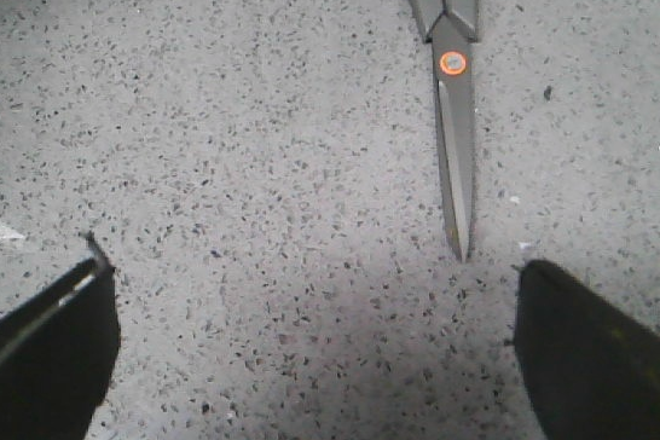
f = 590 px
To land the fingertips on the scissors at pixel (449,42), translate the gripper 5.4 cm to the right, 2.1 cm up and 15.0 cm forward.
